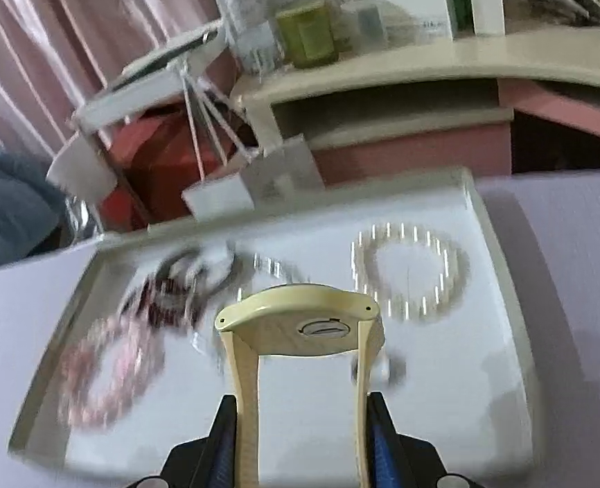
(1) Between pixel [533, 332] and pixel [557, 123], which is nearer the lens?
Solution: pixel [533, 332]
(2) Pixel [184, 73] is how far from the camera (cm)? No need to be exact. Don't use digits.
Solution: fifty-four centimetres
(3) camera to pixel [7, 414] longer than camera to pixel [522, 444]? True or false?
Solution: true
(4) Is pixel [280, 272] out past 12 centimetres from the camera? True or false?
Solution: true
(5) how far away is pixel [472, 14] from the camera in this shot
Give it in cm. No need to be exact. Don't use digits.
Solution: fifty-six centimetres
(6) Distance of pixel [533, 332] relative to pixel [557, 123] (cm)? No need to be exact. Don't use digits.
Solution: forty-nine centimetres
